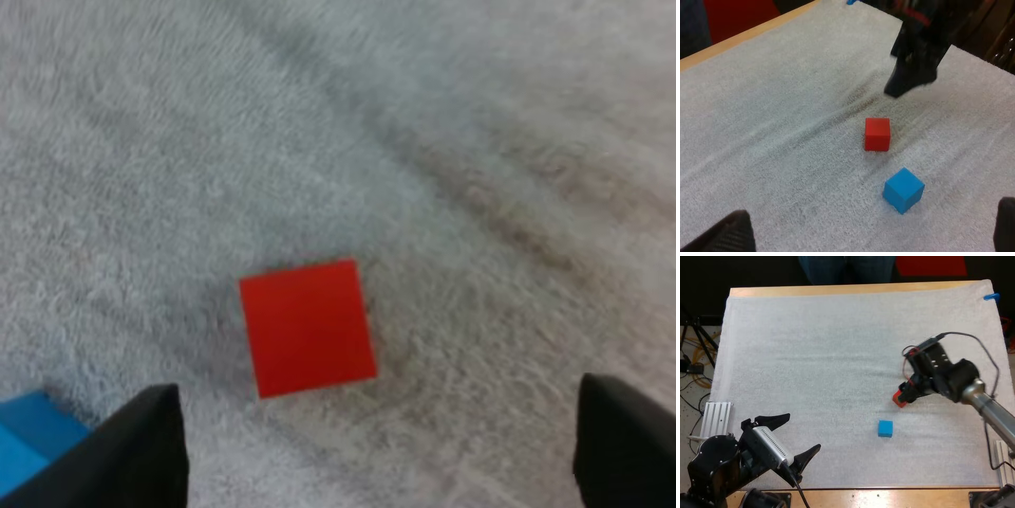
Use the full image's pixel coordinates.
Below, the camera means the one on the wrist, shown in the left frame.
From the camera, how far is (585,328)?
248mm

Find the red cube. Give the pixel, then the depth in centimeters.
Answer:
(308, 329), 20.5 centimeters

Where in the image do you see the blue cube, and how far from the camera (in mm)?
(32, 438), 206 mm

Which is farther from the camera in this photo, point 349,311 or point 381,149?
point 381,149

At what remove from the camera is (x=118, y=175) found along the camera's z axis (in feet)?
0.793

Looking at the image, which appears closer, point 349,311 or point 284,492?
point 349,311

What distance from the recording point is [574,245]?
9.78 inches

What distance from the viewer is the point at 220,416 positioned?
0.785 feet

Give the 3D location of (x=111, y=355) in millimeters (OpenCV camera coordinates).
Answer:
(-86, 34, 238)

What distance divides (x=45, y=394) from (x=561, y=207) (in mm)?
205

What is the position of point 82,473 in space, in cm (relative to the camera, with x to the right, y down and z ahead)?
(-3.1, 2.4, 7.6)

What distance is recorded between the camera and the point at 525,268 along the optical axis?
0.247 meters

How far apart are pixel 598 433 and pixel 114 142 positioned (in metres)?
0.204

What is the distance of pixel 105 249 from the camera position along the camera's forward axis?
0.240m

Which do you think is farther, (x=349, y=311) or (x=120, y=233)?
(x=120, y=233)

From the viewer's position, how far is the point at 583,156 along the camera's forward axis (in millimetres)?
250

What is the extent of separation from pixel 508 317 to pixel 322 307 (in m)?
0.081

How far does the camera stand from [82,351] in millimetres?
238

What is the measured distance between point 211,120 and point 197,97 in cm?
1.0
